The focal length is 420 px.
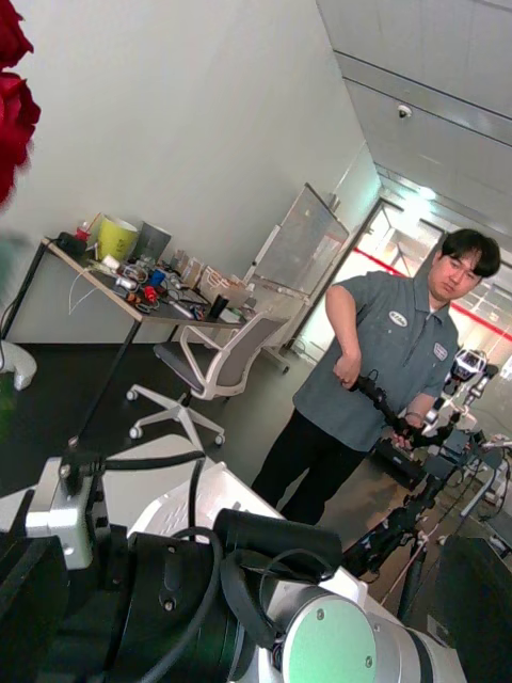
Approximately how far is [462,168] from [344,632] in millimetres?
4465

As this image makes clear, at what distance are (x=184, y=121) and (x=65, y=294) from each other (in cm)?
126.9

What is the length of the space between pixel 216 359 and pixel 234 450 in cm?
90.4

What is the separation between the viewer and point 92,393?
2.582 metres

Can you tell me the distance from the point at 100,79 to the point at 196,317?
1260mm

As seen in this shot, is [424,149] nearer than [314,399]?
No

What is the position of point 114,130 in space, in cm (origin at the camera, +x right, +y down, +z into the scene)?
(-71.9, -109.2, 214.6)

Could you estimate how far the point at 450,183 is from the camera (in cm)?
434.3

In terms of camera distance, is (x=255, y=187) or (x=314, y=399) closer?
(x=314, y=399)

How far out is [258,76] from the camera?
9.024 ft

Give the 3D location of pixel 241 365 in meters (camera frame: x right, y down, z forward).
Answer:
(-0.073, 0.142, 2.513)

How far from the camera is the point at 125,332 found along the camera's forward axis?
3280 millimetres

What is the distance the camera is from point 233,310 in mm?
3121

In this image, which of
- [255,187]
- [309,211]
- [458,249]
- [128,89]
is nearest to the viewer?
[458,249]

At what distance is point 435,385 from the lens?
145.0cm

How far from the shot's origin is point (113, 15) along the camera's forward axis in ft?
6.011

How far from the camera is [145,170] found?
2.449m
